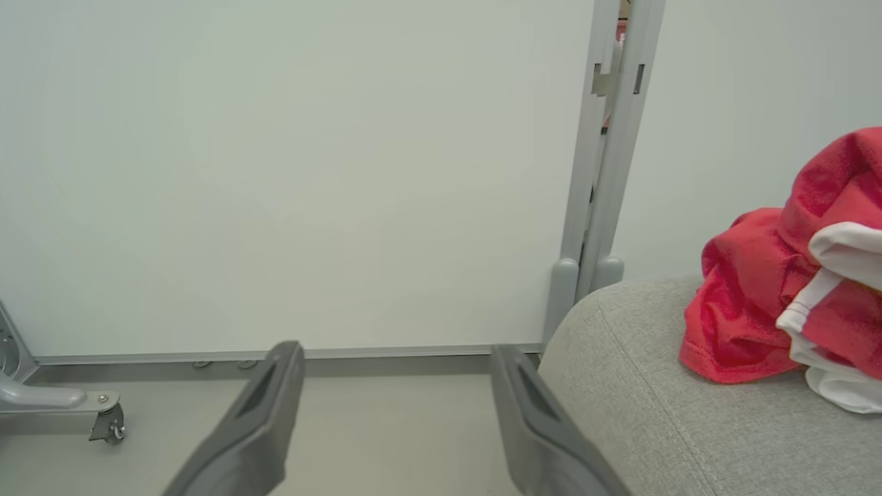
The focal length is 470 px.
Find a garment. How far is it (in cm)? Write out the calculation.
Location: (844, 292)
Endpoints: (835, 141), (835, 401)
Apparent span = 401 - 141 = 260 px
Physical span: about 15.3 cm
Distance from the camera = focal length * physical span / apparent span = 470 * 15.3 / 260 = 27.7 cm
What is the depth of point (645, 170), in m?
0.65
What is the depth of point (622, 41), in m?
0.58
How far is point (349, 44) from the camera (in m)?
0.58
